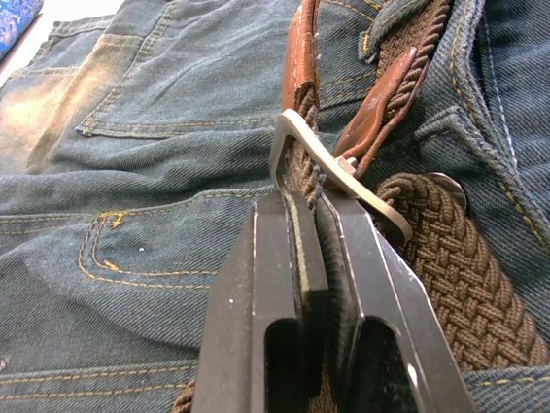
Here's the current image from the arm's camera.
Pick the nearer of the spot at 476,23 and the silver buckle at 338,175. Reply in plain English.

The spot at 476,23 and the silver buckle at 338,175 differ in depth, and the closer of them is the silver buckle at 338,175.

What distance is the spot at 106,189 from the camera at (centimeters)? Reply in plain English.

The camera is separated from the spot at 106,189 by 18 centimetres.

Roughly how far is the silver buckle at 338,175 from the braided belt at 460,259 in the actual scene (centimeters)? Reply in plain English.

The silver buckle at 338,175 and the braided belt at 460,259 are 3 centimetres apart.

